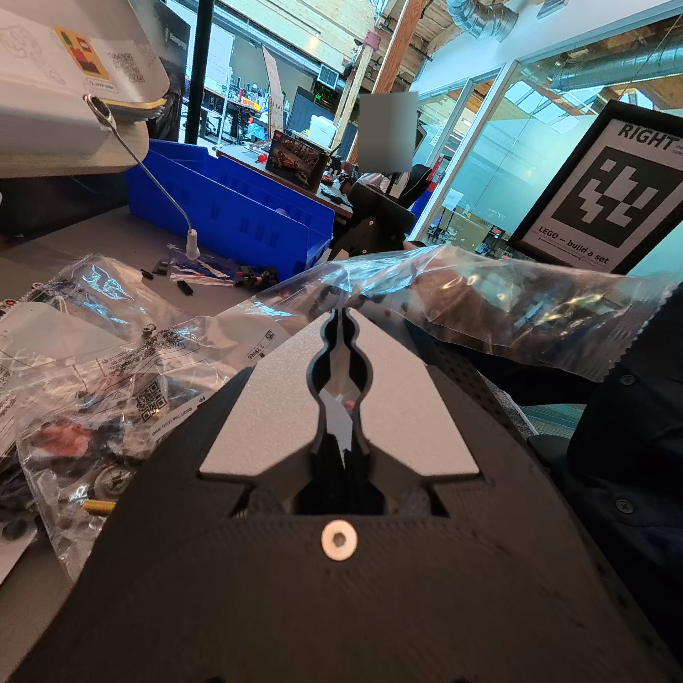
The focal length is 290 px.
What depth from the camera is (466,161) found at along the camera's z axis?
12.289 ft

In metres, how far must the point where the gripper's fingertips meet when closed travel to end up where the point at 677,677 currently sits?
0.342

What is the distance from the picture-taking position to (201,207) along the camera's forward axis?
414 millimetres

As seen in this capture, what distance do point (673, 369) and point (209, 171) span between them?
0.768 metres

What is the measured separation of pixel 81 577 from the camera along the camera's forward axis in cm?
4.8

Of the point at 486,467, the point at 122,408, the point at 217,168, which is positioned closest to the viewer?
the point at 486,467

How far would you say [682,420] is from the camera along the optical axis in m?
0.287

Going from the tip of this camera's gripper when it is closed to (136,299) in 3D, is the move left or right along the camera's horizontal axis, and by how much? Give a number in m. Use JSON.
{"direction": "left", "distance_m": 0.201}

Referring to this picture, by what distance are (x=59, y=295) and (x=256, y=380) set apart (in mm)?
247

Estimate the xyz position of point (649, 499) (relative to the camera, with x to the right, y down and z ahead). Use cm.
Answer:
(32.8, 16.8, 30.5)

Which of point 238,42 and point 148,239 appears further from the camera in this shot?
point 238,42

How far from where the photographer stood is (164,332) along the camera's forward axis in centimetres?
21.7

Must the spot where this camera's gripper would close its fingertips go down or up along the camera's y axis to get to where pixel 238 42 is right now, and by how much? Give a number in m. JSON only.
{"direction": "up", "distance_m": 4.811}

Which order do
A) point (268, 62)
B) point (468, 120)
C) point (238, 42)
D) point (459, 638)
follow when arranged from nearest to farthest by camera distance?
point (459, 638)
point (268, 62)
point (468, 120)
point (238, 42)

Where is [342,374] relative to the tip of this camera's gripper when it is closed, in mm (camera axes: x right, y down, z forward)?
(1, 52, 165)

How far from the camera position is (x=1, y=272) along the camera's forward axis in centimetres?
25.7

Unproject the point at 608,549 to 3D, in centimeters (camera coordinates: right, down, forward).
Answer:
(28.1, 22.0, 30.2)

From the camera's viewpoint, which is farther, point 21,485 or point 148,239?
point 148,239

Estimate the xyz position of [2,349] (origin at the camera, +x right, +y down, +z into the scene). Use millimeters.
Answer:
(-212, 5, 179)

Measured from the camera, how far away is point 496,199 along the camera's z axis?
349.4 centimetres

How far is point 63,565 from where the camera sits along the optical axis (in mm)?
137

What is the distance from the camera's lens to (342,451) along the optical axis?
0.827 feet

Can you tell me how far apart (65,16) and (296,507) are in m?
0.283

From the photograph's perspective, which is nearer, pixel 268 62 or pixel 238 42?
pixel 268 62

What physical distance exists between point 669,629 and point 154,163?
74.8 centimetres

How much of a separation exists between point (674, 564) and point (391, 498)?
1.217ft
